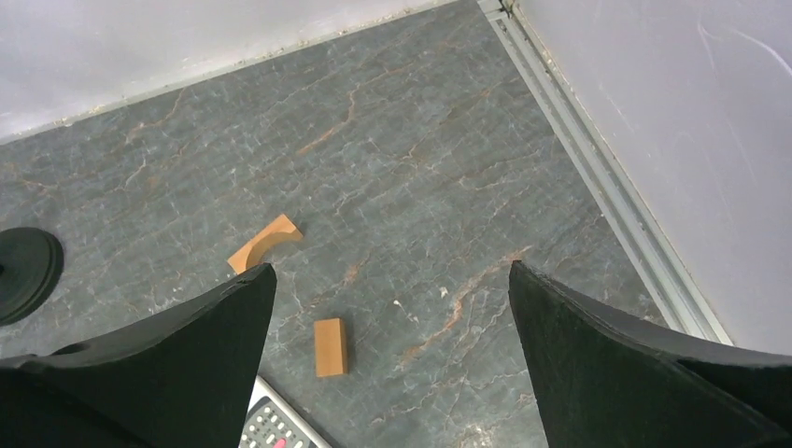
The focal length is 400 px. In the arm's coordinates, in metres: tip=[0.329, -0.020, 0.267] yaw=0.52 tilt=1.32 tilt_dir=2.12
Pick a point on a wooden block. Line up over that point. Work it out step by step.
Wooden block: pixel (330, 346)
Going straight down, the gripper lands at: (423, 354)
Offset right in the picture ≈ -0.084 m
Offset up in the picture ≈ 0.006 m
Picture right, in the arm's axes = (cos(yaw), sin(yaw)) = (cos(0.52), sin(0.52)) = (0.868, 0.497)
Picture up, in the arm's axes = (-sin(yaw), cos(yaw)) = (-0.497, 0.868)
Move = offset right × picture right + offset up × picture up = -0.084 × (0.868, 0.497) + 0.006 × (-0.497, 0.868) = (-0.076, -0.037) m
Target = tip + move = (0.329, -0.020) + (-0.076, -0.037) = (0.253, -0.057) m
Length of the move = √((-0.076)² + (-0.037)²) = 0.085 m
Lined up before moving (within 0.02 m)? 0.085 ≥ 0.02, so no
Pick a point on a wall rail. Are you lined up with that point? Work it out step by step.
Wall rail: pixel (598, 177)
Going straight down, the gripper lands at: (423, 354)
Offset right in the picture ≈ 0.193 m
Offset up in the picture ≈ 0.180 m
Picture right, in the arm's axes = (cos(yaw), sin(yaw)) = (cos(0.52), sin(0.52)) = (0.868, 0.497)
Picture up, in the arm's axes = (-sin(yaw), cos(yaw)) = (-0.497, 0.868)
Move = offset right × picture right + offset up × picture up = 0.193 × (0.868, 0.497) + 0.180 × (-0.497, 0.868) = (0.078, 0.252) m
Target = tip + move = (0.329, -0.020) + (0.078, 0.252) = (0.407, 0.232) m
Length of the move = √(0.078² + 0.252²) = 0.264 m
Lined up (within 0.02 m)? 0.264 ≥ 0.02, so no
